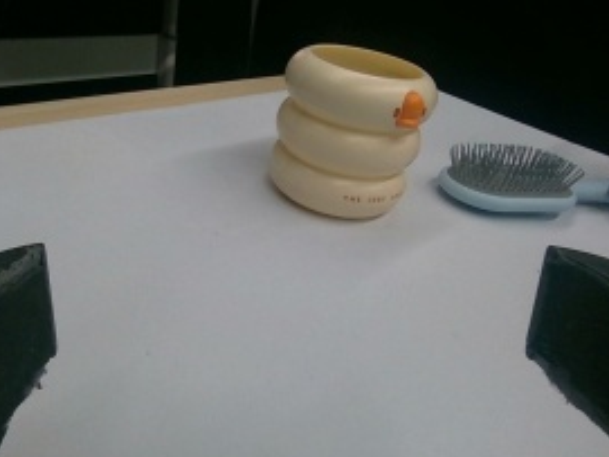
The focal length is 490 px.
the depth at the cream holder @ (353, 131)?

31.3 cm from the camera.

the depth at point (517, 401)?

24.6 cm from the camera.

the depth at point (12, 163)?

31.9 cm from the camera.

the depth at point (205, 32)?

210.5 cm from the camera.

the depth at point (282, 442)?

19.4 cm from the camera.

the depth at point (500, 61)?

107.1 cm from the camera.

